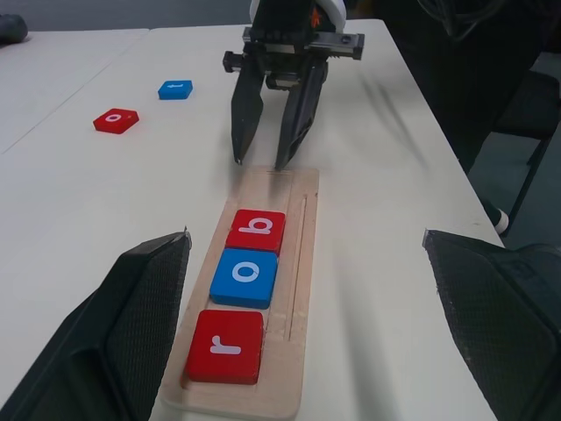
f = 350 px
Query: Find the distance between pixel 325,29 and the blue tile seen at 176,88. (in mm) Answer in a sentence.
Result: A string stretched from pixel 325,29 to the blue tile seen at 176,88 would measure 199 mm.
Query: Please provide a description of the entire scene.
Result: A white table holds a shallow wooden tray containing two red tiles and one blue tile, each marked with a white character. Another red tile and another blue tile lie on the table beyond the tray. A black robotic gripper is positioned above the far end of the tray, and dark gripper fingers are visible at the left and right edges of the view.
Query: What's the range from the camera to the blue tile seen at 176,88? (in mm) Answer in a sentence.
Result: The distance from the camera to the blue tile seen at 176,88 comes out to 367 mm.
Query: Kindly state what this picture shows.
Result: The picture shows a robotic gripper above a white table with red and blue tiles, some of which are arranged in a wooden tray.
Query: Compute the depth of pixel 306,92 in camera coordinates. (in mm) Tell me briefly.
Result: Pixel 306,92 has a depth from the camera of 220 mm.
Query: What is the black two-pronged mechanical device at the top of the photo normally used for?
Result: It is normally used for grasping and moving objects.
